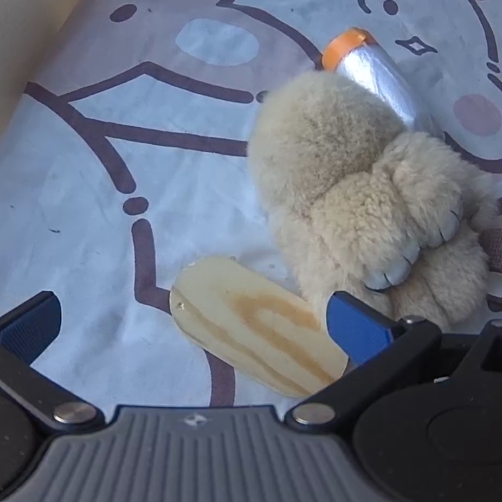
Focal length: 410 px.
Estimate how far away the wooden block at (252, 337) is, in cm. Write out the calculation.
Real size ≈ 4.4 cm
Endpoints: (235, 368), (282, 287)
Size in the image = √((282 - 235)² + (368 - 287)²) = 94 px
Depth = focal length × real size / size in the image = 410 × 4.4 / 94 = 19.2 cm
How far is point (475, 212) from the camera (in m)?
0.191
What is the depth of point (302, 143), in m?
0.171
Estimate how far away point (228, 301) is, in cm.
18.9
